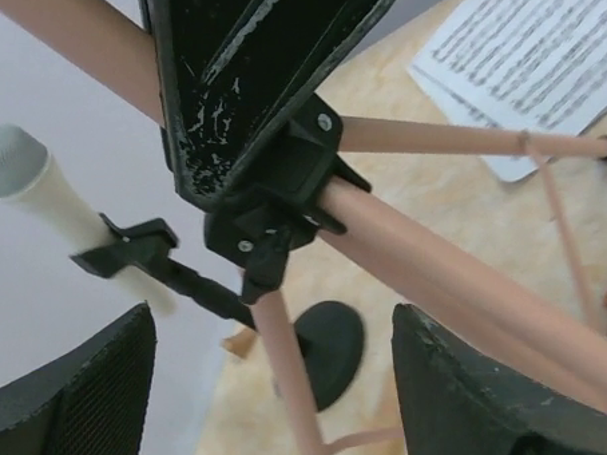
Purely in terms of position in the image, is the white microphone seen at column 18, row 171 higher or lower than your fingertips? higher
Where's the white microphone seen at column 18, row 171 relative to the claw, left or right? left
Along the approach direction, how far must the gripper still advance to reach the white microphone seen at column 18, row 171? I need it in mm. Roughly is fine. 192
